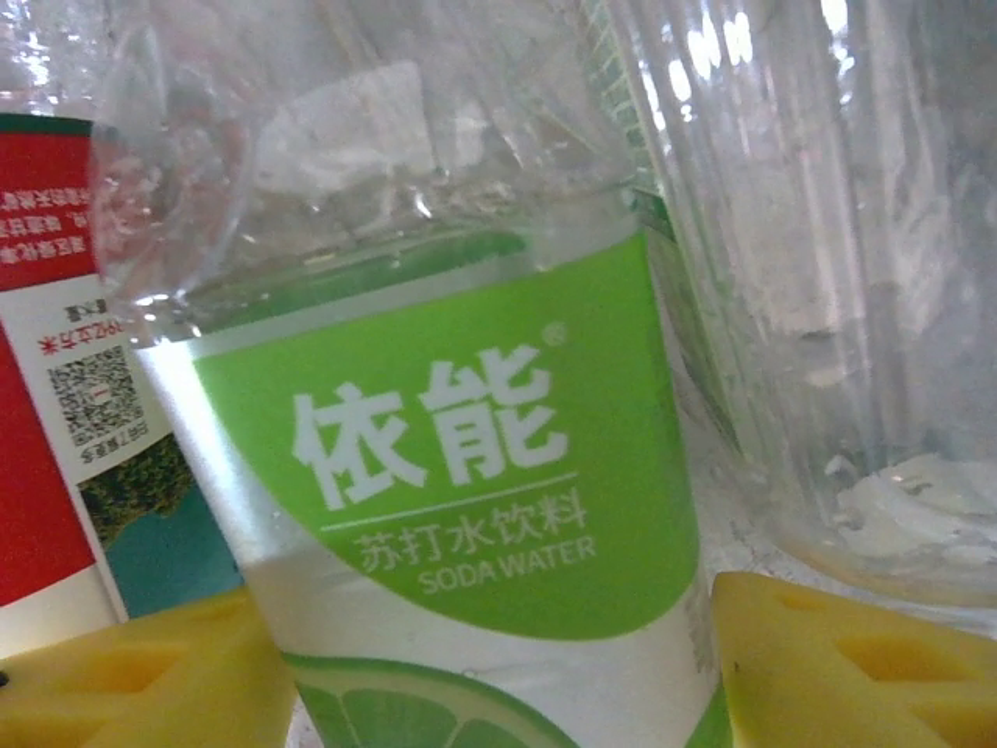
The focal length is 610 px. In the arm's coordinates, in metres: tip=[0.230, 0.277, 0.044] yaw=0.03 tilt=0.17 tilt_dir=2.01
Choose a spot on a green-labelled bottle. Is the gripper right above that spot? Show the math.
Green-labelled bottle: pixel (469, 452)
Spot straight below the gripper: (507, 605)
Gap right in the image ≈ -0.001 m
Gap up in the image ≈ 0.037 m
Image right, in the arm's axes = (cos(yaw), sin(yaw)) = (cos(0.03), sin(0.03)) = (1.000, 0.030)
Image up, in the arm's axes = (-sin(yaw), cos(yaw)) = (-0.030, 1.000)
Move = gap right × image right + gap up × image up = -0.001 × (1.000, 0.030) + 0.037 × (-0.030, 1.000) = (-0.002, 0.037) m
New position = tip + move = (0.230, 0.277) + (-0.002, 0.037) = (0.228, 0.314) m
Distance to move = √((-0.002)² + 0.037²) = 0.037 m
Lined up (within 0.02 m)? 0.037 ≥ 0.02, so no
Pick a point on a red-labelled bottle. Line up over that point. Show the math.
Red-labelled bottle: pixel (49, 310)
Spot straight below the gripper: (507, 605)
Gap right in the image ≈ -0.049 m
Gap up in the image ≈ 0.049 m
Image right, in the arm's axes = (cos(yaw), sin(yaw)) = (cos(0.03), sin(0.03)) = (1.000, 0.030)
Image up, in the arm's axes = (-sin(yaw), cos(yaw)) = (-0.030, 1.000)
Move = gap right × image right + gap up × image up = -0.049 × (1.000, 0.030) + 0.049 × (-0.030, 1.000) = (-0.050, 0.048) m
New position = tip + move = (0.230, 0.277) + (-0.050, 0.048) = (0.180, 0.325) m
Distance to move = √((-0.050)² + 0.048²) = 0.069 m
Already lined up (within 0.02 m)? 0.069 ≥ 0.02, so no
